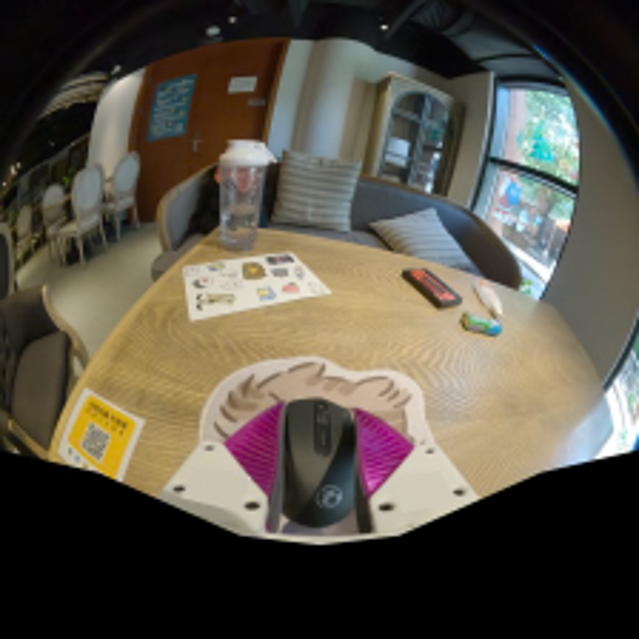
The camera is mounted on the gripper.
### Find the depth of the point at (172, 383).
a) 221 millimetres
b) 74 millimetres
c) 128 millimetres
a

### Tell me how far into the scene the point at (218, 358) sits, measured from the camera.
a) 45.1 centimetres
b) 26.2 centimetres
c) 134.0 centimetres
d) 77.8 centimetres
b

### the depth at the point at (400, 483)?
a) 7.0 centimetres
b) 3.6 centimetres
a

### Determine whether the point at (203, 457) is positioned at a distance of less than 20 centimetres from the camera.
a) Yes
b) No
a

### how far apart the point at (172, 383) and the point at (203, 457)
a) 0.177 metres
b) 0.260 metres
a

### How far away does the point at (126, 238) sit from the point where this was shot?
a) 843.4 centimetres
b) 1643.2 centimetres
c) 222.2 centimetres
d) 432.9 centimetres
c

